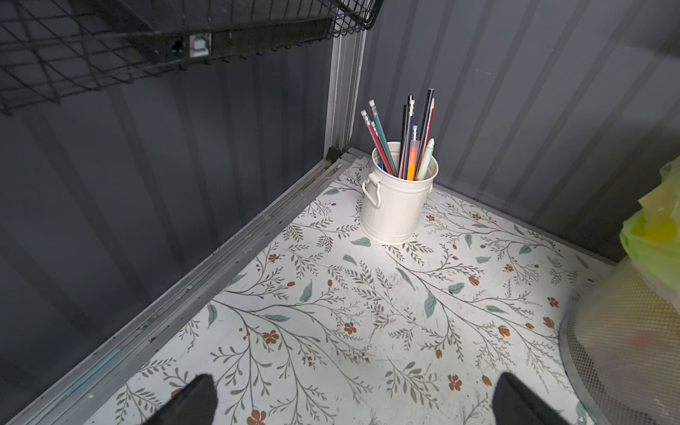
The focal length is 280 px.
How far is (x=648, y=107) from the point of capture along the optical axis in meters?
0.382

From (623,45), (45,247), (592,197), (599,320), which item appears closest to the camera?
(45,247)

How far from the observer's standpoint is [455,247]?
0.446 metres

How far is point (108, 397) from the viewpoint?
0.851 ft

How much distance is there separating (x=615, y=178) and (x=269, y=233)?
558 millimetres

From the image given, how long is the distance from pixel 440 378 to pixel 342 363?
0.110 meters

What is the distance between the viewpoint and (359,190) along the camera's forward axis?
0.520 metres

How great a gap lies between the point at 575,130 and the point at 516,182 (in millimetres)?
115

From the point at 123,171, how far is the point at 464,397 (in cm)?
40.9

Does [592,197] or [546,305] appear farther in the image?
[592,197]

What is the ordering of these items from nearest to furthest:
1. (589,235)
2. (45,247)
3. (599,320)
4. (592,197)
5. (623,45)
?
1. (45,247)
2. (599,320)
3. (623,45)
4. (592,197)
5. (589,235)

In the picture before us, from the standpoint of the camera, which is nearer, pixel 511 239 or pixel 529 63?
pixel 529 63

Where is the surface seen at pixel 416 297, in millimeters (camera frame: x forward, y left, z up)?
(370, -104, -108)

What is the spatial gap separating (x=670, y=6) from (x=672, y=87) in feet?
0.305

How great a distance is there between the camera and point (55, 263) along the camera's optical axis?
266 millimetres

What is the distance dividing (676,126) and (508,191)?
22.5cm

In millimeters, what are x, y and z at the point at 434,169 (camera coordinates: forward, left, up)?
(395, -134, 56)

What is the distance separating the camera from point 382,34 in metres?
0.514

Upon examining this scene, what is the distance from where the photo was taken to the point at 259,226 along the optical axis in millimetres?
453

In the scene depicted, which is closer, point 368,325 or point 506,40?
point 368,325

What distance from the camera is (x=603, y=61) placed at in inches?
15.15

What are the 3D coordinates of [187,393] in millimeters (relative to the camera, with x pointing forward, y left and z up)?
(81, 44, -49)

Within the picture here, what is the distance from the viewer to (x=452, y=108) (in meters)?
0.514
